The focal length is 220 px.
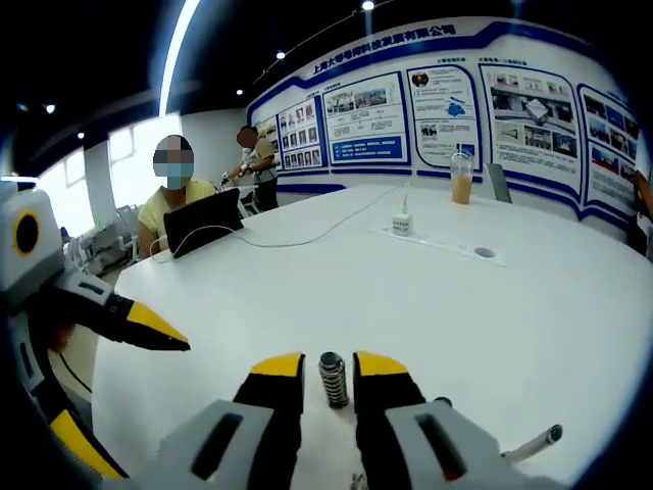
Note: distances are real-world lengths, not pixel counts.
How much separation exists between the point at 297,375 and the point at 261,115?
4.58m

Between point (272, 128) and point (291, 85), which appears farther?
point (272, 128)

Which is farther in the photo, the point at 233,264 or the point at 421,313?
the point at 233,264

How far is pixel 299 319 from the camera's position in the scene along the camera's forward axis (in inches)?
9.03

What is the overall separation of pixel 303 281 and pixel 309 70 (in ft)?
10.90

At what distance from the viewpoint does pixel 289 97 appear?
2783 millimetres

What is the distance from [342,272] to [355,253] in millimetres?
63

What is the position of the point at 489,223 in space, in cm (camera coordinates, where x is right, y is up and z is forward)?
(41.7, 7.7, 44.7)

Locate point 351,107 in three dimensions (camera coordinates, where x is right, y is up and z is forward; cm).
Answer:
(25.8, 174.7, 216.1)

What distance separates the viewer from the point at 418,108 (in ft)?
5.37

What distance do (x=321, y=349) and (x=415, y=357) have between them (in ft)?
0.28

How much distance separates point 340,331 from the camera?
206 millimetres

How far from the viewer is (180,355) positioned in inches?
6.83

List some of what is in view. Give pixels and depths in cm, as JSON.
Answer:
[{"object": "spring", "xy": [333, 383], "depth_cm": 11.5}]

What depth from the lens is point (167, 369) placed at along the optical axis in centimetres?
15.4

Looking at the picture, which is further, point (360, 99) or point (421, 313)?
point (360, 99)

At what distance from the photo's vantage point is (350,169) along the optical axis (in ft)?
8.55

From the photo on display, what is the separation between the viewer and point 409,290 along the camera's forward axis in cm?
25.3
